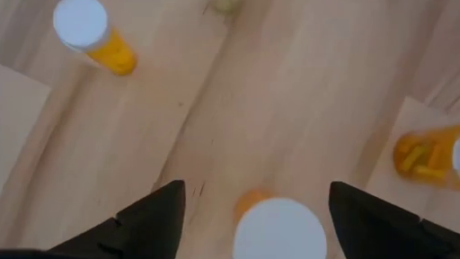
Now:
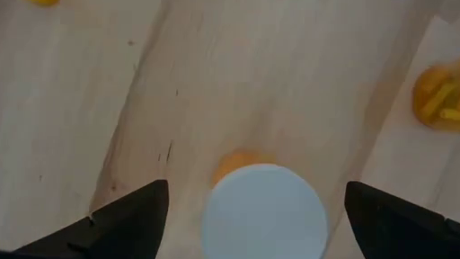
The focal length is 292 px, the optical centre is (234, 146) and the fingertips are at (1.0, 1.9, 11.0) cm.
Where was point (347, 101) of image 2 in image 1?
[342, 156]
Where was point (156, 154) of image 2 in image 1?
[192, 188]
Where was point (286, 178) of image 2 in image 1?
[296, 207]
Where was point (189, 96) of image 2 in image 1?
[221, 145]
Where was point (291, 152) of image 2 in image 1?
[297, 192]
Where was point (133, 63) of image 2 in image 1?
[181, 118]
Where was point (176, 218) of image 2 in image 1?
[203, 241]
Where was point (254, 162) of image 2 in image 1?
[270, 197]
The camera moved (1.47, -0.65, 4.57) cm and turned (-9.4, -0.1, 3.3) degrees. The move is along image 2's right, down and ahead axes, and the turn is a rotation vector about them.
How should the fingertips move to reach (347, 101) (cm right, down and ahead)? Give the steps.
In image 1: (342, 156)
Lens distortion: small
Without the rotation = (342, 156) rotated by (9.4, 0.1, -3.3) degrees = (343, 102)
Shift in x = 343 - 347 = -4 px, too small to triangulate
Depth by eye ≈ 16.6 cm
Right of the camera = (x - centre x) × depth / focal length = (347 - 234) × 16.6 / 292 = 6.4 cm
Down from the camera = (y - centre y) × depth / focal length = (101 - 146) × 16.6 / 292 = -2.6 cm
Offset = (right, down, depth) - fingertips = (6.4, -2.6, 16.6) - (1.0, 1.9, 11.0) = (5.4, -4.5, 5.6) cm
Is that point where the fingertips would close? no
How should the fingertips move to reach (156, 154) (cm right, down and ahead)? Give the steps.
In image 1: (192, 188)
Lens distortion: small
Without the rotation = (192, 188) rotated by (9.4, 0.1, -3.3) degrees = (194, 142)
Shift in x = 194 - 156 = 38 px
Pixels from centre = 194 - 234 = -40 px
Depth = (focal length × move right - pixels from centre × move ahead) / shift = (292 × 1.47 - (-40) × 4.57) / 38 = (429.24 - (-182.8)) / 38 = 612.04 / 38 = 16.1 cm
Right of the camera = (x - centre x) × depth / focal length = (156 - 234) × 16.1 / 292 = -4.3 cm
Down from the camera = (y - centre y) × depth / focal length = (154 - 146) × 16.1 / 292 = 0.4 cm
Offset = (right, down, depth) - fingertips = (-4.3, 0.4, 16.1) - (1.0, 1.9, 11.0) = (-5.3, -1.5, 5.1) cm
Is that point where the fingertips would close? no
